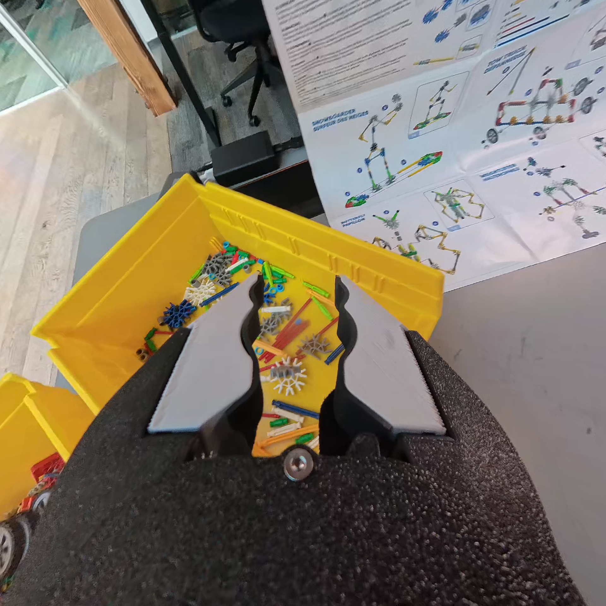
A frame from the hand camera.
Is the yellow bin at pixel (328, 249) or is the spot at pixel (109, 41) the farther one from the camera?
The spot at pixel (109, 41)
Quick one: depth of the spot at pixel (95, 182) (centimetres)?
176.9 cm
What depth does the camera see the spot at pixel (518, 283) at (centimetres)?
26.3 cm
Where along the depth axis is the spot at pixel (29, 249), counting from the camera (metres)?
1.600 m
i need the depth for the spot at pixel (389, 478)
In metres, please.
0.050 m
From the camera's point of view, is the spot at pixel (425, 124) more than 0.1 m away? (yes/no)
Yes
